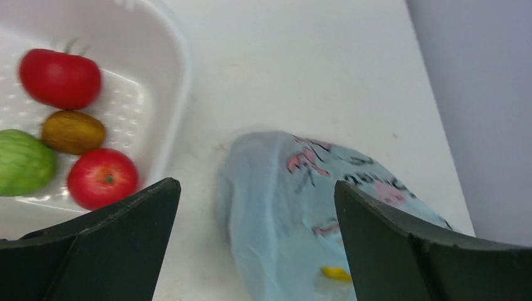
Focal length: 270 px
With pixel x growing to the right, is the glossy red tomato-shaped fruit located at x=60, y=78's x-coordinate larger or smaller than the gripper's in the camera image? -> smaller
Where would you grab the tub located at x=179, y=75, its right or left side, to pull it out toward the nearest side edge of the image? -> left
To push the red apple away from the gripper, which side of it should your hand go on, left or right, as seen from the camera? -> right
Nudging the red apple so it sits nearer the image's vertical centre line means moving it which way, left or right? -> right
